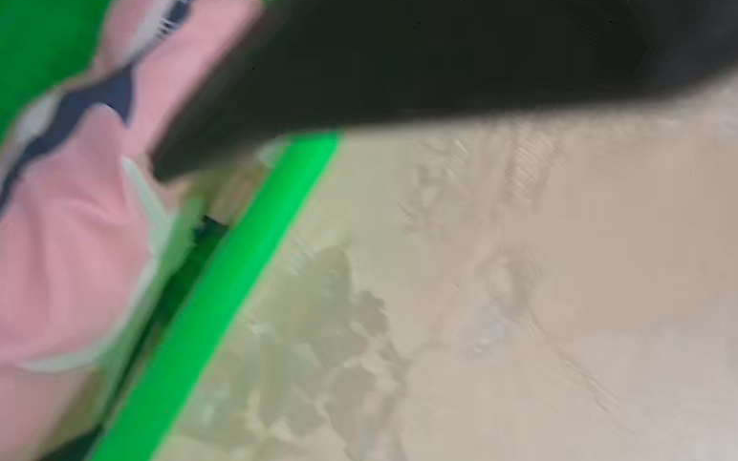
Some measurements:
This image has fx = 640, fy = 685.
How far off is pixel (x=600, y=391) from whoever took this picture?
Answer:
Pixel (x=600, y=391) appears at a camera distance of 28.9 centimetres.
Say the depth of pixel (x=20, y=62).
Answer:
The distance between the camera and pixel (x=20, y=62) comes out to 33.4 centimetres.
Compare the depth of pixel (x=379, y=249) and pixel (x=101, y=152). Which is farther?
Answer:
Given pixel (x=379, y=249) and pixel (x=101, y=152), the farther one from the lens is pixel (x=379, y=249).
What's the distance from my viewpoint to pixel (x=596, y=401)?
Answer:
The depth of pixel (x=596, y=401) is 28.8 centimetres.
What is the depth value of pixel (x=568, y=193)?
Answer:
Looking through the camera, pixel (x=568, y=193) is about 31.2 centimetres away.
